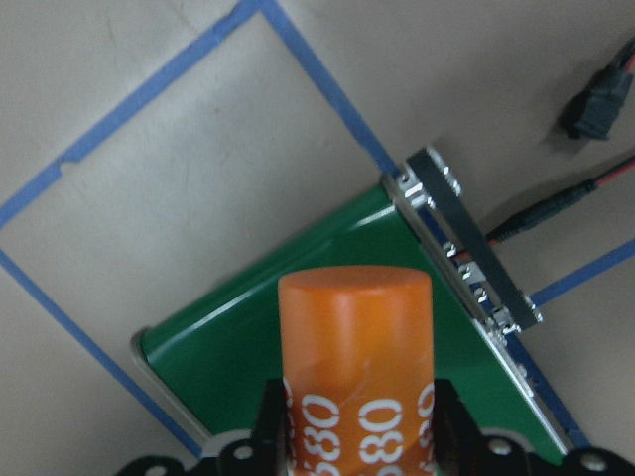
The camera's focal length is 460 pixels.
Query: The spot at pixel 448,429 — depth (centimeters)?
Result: Approximately 12.2 cm.
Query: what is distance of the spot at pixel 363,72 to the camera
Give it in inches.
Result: Looks like 9.7 in.
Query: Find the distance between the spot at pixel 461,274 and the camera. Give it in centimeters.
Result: About 21.4 cm.
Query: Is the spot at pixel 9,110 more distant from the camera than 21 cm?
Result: yes
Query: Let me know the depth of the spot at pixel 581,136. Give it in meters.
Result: Estimated at 0.239 m.
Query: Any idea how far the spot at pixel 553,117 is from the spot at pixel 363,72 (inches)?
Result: I'd say 4.1 in.
